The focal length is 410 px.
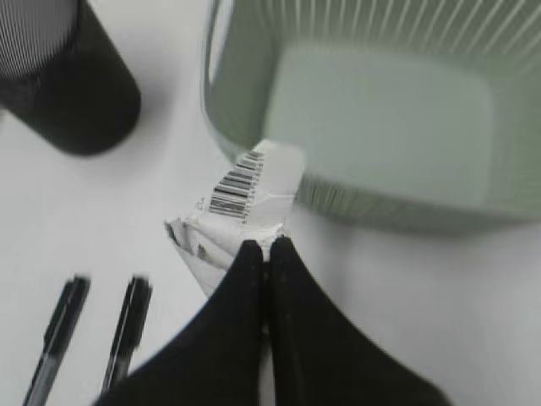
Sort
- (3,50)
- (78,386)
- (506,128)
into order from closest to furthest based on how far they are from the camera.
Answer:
(3,50), (78,386), (506,128)

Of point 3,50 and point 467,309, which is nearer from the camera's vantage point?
point 3,50

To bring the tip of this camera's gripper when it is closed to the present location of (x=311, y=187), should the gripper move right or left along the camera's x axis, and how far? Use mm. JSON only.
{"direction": "right", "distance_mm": 20}

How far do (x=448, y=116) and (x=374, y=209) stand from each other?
0.12m

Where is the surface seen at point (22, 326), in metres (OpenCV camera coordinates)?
(-0.156, 0.087, 0.261)

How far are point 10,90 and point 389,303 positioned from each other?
24.0 centimetres

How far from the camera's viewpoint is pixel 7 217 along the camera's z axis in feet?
0.91

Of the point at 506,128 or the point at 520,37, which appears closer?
the point at 520,37

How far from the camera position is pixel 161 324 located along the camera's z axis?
259 millimetres

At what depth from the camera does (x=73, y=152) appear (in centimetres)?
28.0

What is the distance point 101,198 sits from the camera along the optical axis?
0.28 metres

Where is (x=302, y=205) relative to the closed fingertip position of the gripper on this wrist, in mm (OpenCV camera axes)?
(21, -14, 153)

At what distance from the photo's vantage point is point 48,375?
251 mm

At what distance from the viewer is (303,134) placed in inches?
11.32

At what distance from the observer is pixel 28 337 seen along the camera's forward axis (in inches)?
10.19

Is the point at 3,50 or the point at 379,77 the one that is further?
the point at 379,77

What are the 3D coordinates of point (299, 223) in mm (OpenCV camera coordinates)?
(18, 24, 273)

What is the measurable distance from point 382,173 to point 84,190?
0.20m

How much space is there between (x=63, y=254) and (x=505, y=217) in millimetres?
256

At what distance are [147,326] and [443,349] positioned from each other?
0.18 m

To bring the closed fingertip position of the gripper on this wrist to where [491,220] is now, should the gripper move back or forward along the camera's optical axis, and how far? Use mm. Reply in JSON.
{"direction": "forward", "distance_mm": 81}

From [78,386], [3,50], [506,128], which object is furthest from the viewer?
[506,128]

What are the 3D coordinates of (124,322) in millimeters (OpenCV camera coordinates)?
(-90, 83, 255)

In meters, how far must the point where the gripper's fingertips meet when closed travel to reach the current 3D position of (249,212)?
0.03

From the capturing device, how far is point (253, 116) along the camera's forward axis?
275mm

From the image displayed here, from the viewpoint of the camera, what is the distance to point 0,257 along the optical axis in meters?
0.27

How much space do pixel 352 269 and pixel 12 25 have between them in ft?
0.75
